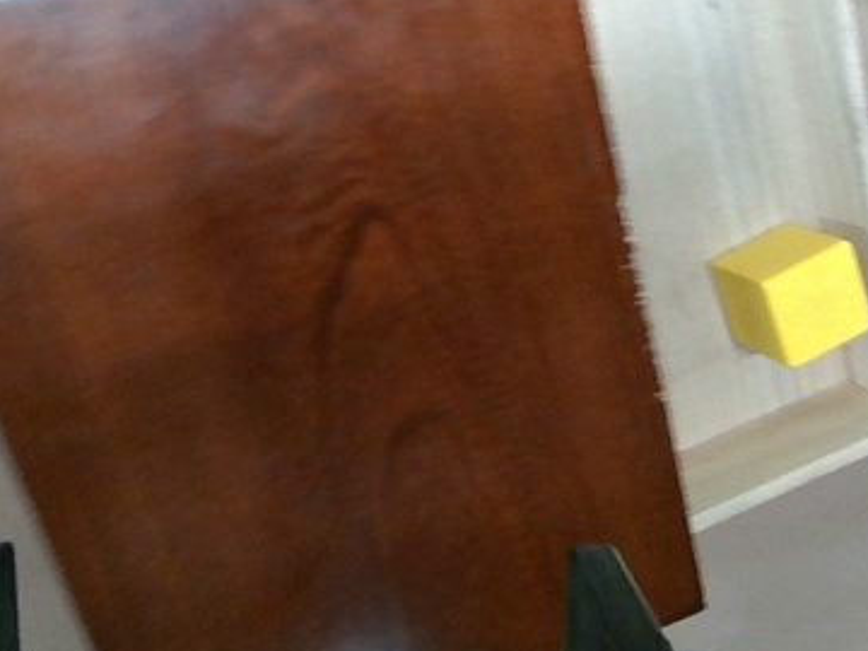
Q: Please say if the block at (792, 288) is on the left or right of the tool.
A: Right, as far as I can tell.
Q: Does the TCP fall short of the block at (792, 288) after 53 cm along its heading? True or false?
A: False.
